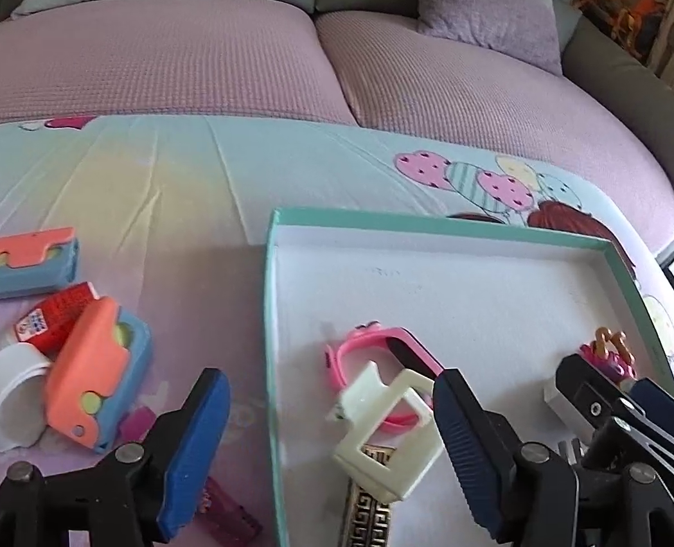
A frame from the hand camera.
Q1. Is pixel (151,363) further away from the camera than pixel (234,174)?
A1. No.

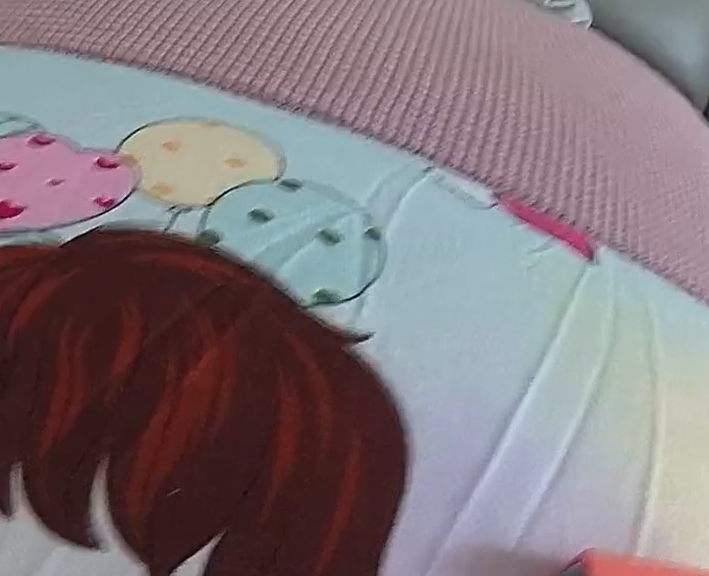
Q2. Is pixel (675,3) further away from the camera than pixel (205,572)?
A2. Yes.

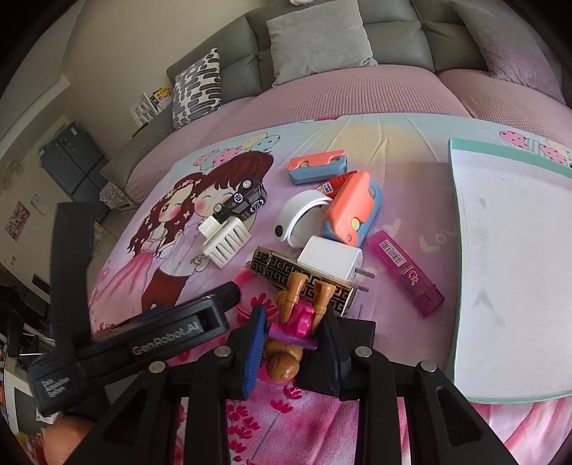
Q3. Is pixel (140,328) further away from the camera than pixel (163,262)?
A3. No.

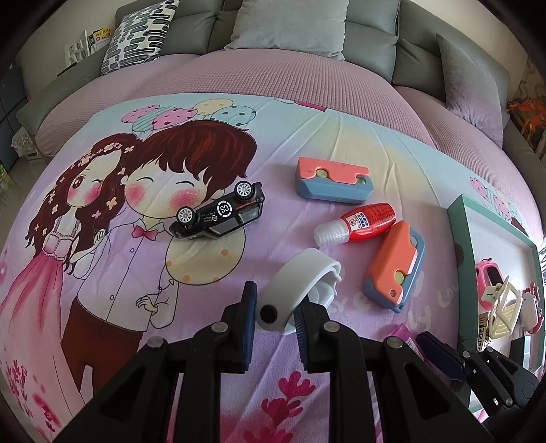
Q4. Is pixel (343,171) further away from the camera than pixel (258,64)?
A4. No.

